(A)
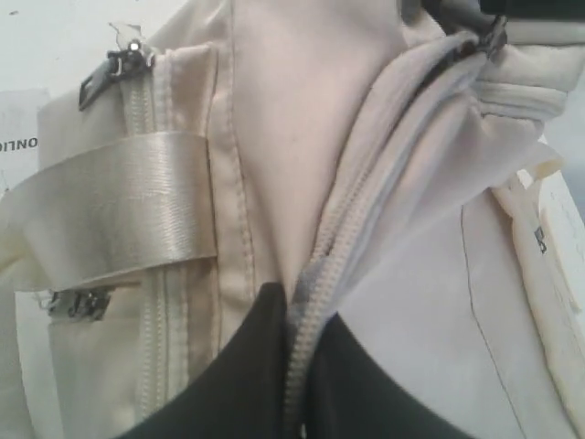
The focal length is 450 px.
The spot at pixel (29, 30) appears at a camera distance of 26.6 centimeters.
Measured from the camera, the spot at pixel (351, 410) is 6.6 centimeters away.
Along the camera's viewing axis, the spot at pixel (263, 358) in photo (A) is 8.0 centimeters out.
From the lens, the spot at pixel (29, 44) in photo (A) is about 26.2 centimeters away.
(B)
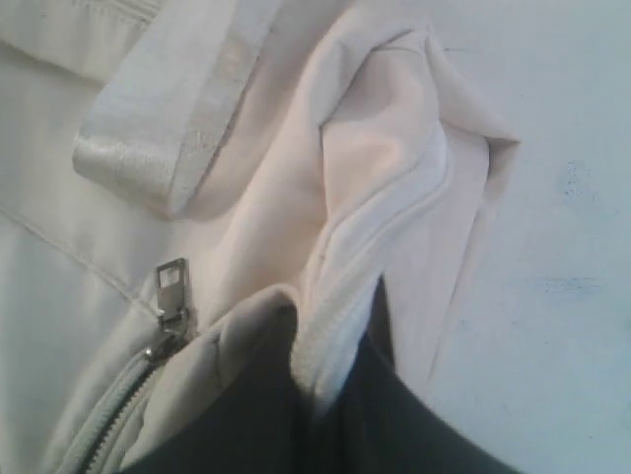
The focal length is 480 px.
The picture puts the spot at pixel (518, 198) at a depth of 24.5 centimeters.
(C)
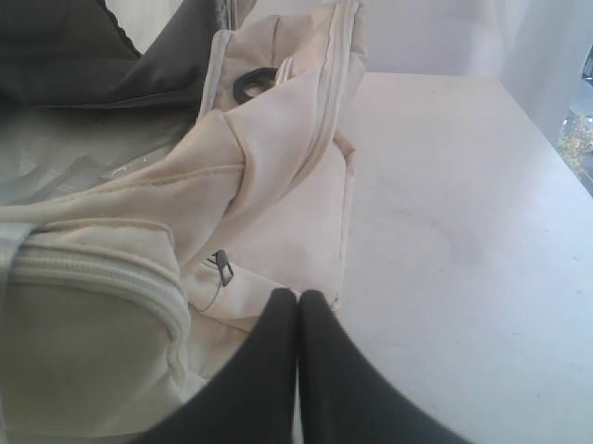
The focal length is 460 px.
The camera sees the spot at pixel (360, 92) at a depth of 60.9 centimeters.
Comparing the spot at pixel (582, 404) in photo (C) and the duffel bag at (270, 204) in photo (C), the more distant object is the spot at pixel (582, 404) in photo (C).
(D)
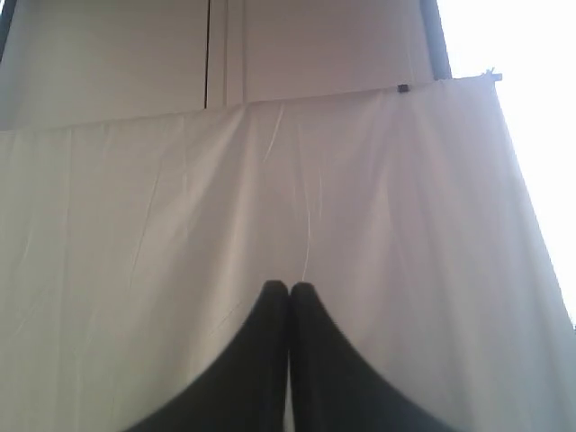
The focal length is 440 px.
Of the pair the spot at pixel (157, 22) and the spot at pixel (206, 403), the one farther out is the spot at pixel (157, 22).
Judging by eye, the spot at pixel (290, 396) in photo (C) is 7.3 centimeters from the camera.
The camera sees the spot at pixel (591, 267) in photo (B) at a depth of 23.8 centimeters.
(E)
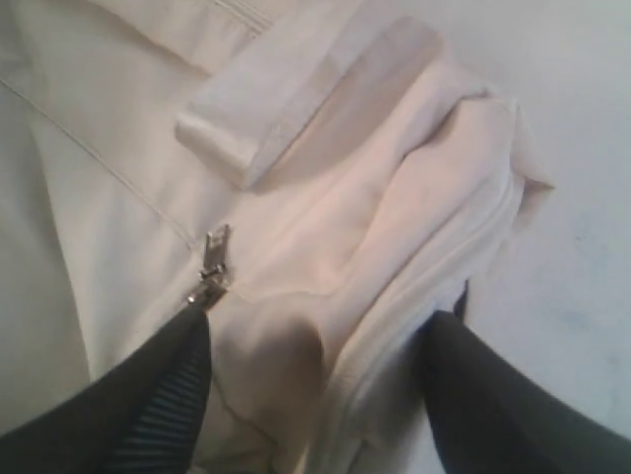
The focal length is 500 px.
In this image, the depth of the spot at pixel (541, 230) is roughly 29.0 centimeters.
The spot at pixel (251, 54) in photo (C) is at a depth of 28.7 centimeters.
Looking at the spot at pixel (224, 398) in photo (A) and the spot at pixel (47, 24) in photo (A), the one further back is the spot at pixel (47, 24) in photo (A).
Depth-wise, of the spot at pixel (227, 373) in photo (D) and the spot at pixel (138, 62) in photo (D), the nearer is the spot at pixel (227, 373) in photo (D).
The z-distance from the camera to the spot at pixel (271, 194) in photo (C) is 18.6 centimeters.
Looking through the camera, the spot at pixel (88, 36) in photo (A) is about 28.1 centimeters away.
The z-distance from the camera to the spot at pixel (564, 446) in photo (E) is 6.9 centimeters.
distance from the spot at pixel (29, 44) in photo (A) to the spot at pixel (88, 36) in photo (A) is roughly 3.3 centimeters
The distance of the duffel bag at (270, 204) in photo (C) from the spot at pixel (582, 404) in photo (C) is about 23.6 centimeters.
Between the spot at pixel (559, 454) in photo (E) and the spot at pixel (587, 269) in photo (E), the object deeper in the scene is the spot at pixel (587, 269) in photo (E).
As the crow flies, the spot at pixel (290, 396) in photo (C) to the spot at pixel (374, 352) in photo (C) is 24.4 centimeters.
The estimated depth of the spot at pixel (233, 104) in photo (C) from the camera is 24.7 centimeters.
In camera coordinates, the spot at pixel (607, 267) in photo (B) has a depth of 23.6 centimeters.
